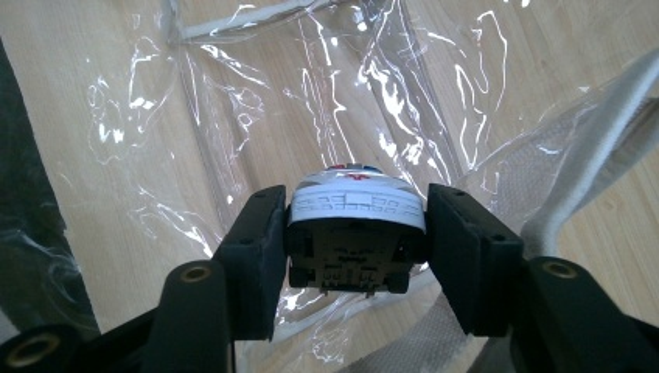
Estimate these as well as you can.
whether the point at (251, 299) is farther from the viewer than the point at (443, 55)
Format: JSON
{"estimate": false}
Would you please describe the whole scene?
A black two-fingered gripper is holding a small object with a whitish top and a dark lower part. Below it, a clear, shiny plastic bag or cover with pale trim and some grey mesh lies on a light wood-look surface. A dark area is visible at the left edge.
Guess how far the spot near (356, 226) is from the lens. In cm, please. Format: JSON
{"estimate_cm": 9.1}
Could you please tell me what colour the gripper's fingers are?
The gripper's fingers are black.
How far is the point at (476, 89) to the spot near (356, 226), in cm? Format: JSON
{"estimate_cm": 25.2}
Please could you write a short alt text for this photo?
A robotic gripper holds a small white and dark object above clear plastic on a light wood-look surface.
